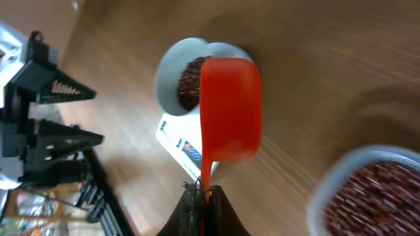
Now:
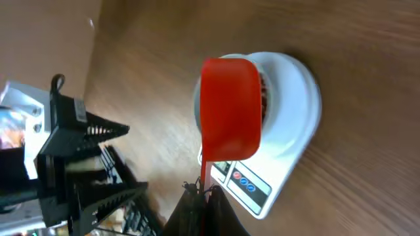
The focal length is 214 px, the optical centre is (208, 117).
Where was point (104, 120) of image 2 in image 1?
[74, 80]
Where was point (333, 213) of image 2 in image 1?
[258, 177]
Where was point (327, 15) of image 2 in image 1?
[272, 21]
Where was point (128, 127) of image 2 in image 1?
[95, 92]
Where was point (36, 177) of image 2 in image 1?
[3, 105]
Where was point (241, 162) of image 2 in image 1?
[192, 134]
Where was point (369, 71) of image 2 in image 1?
[294, 66]
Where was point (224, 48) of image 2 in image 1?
hidden
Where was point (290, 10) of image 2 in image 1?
[247, 14]
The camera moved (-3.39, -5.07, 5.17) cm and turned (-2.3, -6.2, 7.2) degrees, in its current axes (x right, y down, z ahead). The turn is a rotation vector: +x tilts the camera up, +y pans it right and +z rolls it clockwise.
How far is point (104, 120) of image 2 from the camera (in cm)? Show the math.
Match in image 1: (74, 80)
Lens distortion: small
Corrected for the turn = (74, 80) rotated by (2.3, 6.2, -7.2) degrees = (100, 88)
Shift in y = 88 − 120 = -32 px
Pixels from centre = 88 − 117 = -29 px
Depth = (focal length × move down − pixels from centre × move ahead) ÷ shift = (214 × (-5.07) − (-29) × 5.17) ÷ (-32) = (-1084.98 − (-149.93)) ÷ (-32) = -935.05 ÷ (-32) = 29.2 cm
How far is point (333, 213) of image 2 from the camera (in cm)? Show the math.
Match in image 1: (258, 177)
Lens distortion: small
Corrected for the turn = (258, 177) rotated by (2.3, 6.2, -7.2) degrees = (289, 161)
Shift in y = 161 − 213 = -52 px
Pixels from centre = 161 − 117 = 44 px
Depth = (focal length × move down − pixels from centre × move ahead) ÷ shift = (214 × (-5.07) − 44 × 5.17) ÷ (-52) = (-1084.98 − 227.48) ÷ (-52) = -1312.46 ÷ (-52) = 25.2 cm
